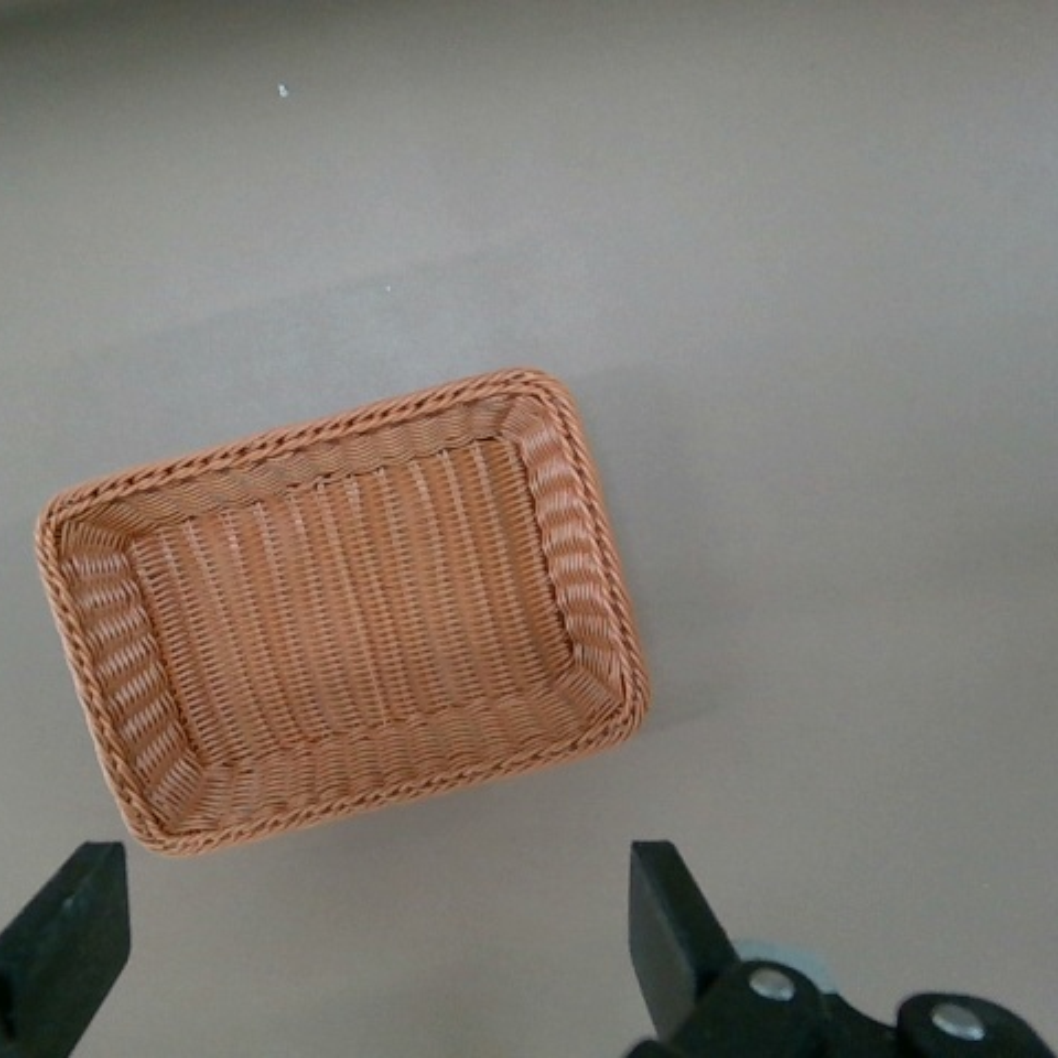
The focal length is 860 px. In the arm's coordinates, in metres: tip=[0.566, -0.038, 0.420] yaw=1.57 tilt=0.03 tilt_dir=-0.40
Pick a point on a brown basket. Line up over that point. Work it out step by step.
Brown basket: pixel (76, 662)
Where the gripper would land: (426, 561)
Gap right in the image ≈ -0.217 m
Gap up in the image ≈ -0.051 m
Image right, in the arm's axes = (cos(yaw), sin(yaw)) = (cos(1.57), sin(1.57)) = (0.001, 1.000)
Image up, in the arm's axes = (-sin(yaw), cos(yaw)) = (-1.000, 0.001)
Move = gap right · image right + gap up · image up = -0.217 · (0.001, 1.000) + (-0.051) · (-1.000, 0.001) = (0.051, -0.217) m
Target = tip + move = (0.566, -0.038) + (0.051, -0.217) = (0.617, -0.255) m
Length of the move = √(0.051² + (-0.217)²) = 0.223 m
Lined up before moving (within 0.02 m)? 0.223 ≥ 0.02, so no
